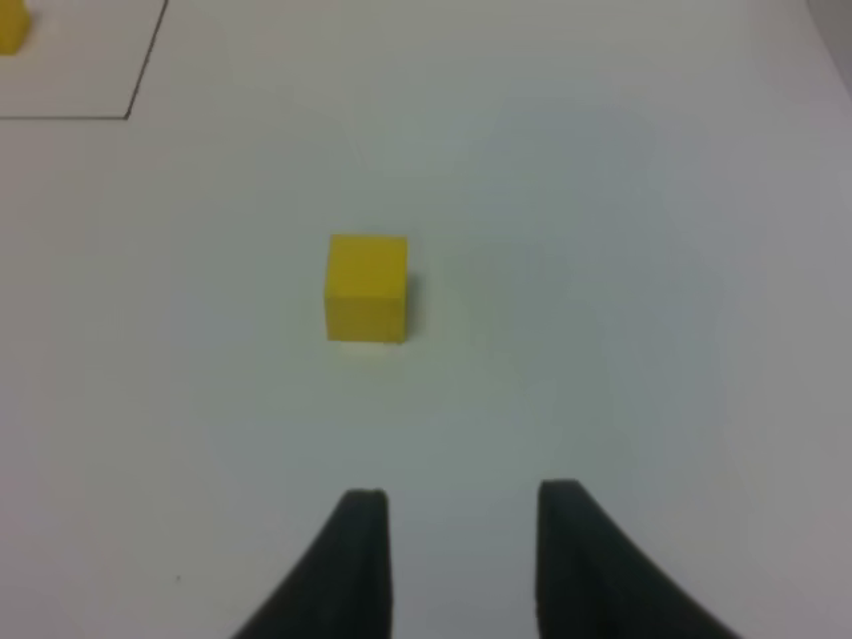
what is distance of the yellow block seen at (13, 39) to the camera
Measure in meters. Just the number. 0.535
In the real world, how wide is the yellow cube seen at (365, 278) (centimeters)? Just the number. 3.9
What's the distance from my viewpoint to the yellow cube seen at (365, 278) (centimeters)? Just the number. 39.6
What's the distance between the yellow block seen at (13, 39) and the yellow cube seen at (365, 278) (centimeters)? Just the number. 32.2
